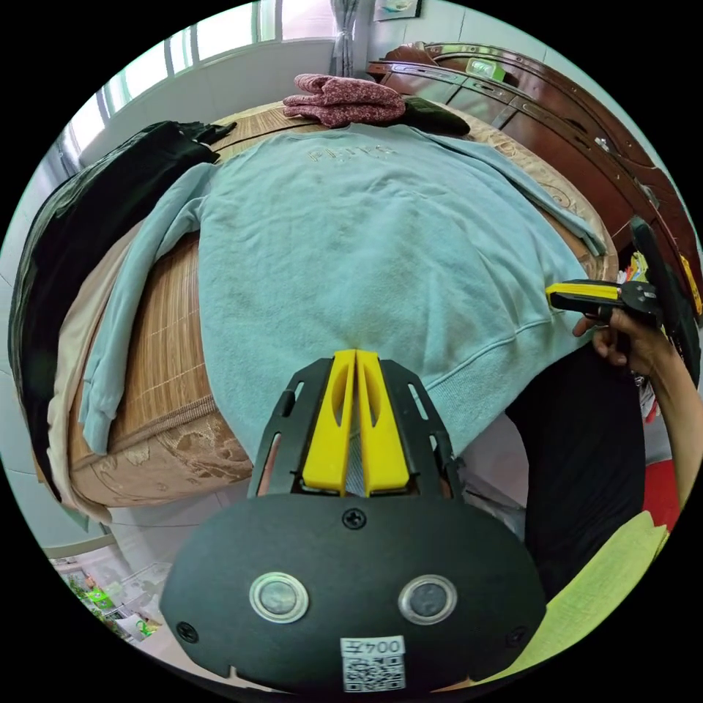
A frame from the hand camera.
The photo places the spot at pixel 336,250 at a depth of 22.8 cm.
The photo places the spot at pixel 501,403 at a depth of 18.7 cm.
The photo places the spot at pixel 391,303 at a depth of 20.2 cm.
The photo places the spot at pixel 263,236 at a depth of 23.6 cm.
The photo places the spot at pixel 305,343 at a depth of 18.9 cm.
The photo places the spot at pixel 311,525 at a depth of 4.4 cm.
